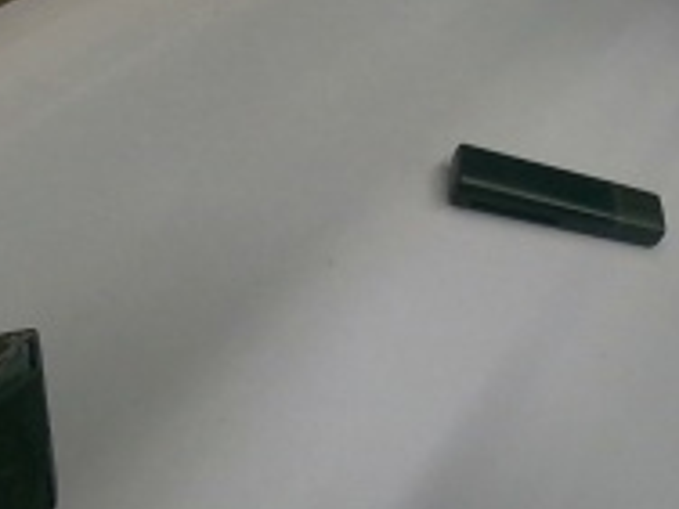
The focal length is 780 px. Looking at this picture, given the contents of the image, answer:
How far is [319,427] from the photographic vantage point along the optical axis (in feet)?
0.541

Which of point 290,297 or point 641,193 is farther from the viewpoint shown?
point 641,193

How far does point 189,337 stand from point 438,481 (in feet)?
0.207

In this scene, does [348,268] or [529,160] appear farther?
[529,160]

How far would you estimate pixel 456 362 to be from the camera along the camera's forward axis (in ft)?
0.597

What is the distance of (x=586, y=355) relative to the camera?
190mm

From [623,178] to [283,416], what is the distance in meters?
0.135

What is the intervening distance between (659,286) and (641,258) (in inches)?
0.41

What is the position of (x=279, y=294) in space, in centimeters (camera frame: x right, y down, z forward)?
(-1.4, 1.0, 18.7)

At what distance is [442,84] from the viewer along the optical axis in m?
0.252

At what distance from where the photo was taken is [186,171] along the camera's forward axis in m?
0.208

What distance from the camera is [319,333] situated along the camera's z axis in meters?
0.181

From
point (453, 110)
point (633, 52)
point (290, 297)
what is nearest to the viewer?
point (290, 297)

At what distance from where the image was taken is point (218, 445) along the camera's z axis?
0.521 ft

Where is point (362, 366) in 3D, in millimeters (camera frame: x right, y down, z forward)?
(5, 26, 177)

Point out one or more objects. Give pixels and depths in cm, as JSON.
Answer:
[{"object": "stick", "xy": [558, 196], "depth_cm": 21.2}]

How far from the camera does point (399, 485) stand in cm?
15.9

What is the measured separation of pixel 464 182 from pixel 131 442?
0.354ft
